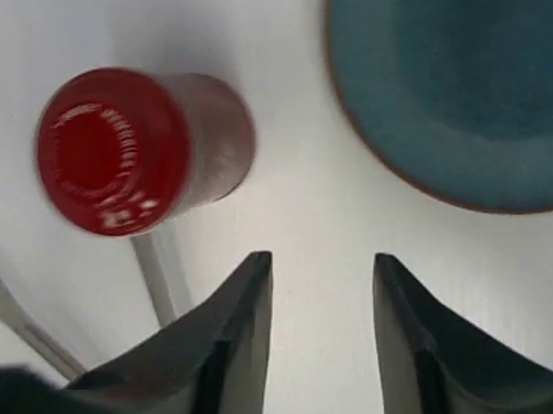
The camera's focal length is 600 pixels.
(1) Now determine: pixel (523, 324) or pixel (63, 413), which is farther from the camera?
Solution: Pixel (523, 324)
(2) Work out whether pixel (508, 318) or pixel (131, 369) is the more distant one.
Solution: Pixel (508, 318)
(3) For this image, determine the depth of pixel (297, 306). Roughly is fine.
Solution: Around 403 millimetres
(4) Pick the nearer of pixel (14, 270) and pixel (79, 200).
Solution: Pixel (79, 200)
